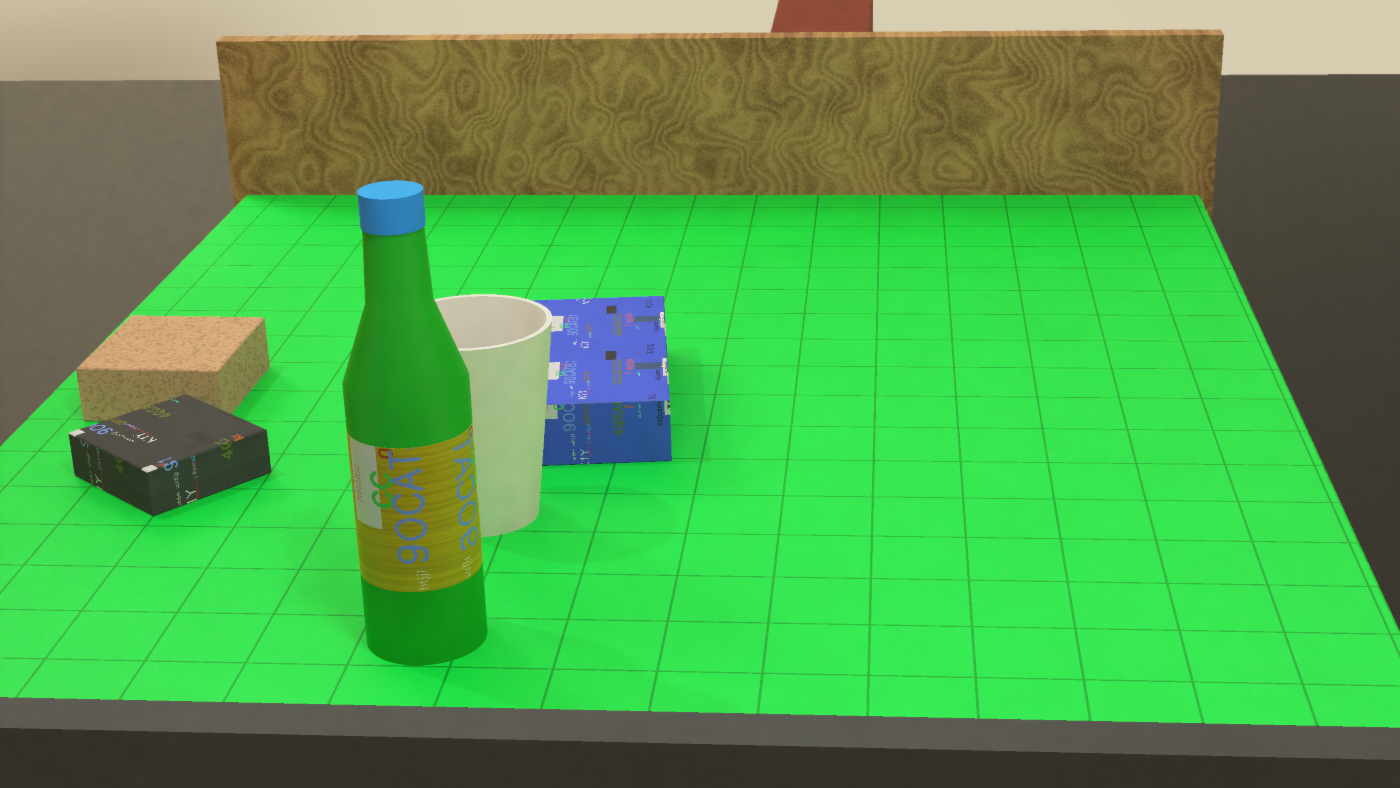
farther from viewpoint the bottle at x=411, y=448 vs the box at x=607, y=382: box
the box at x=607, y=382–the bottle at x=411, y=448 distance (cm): 29
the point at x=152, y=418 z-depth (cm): 126
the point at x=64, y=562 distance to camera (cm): 114
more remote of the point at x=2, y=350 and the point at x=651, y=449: point at x=2, y=350
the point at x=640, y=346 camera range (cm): 131
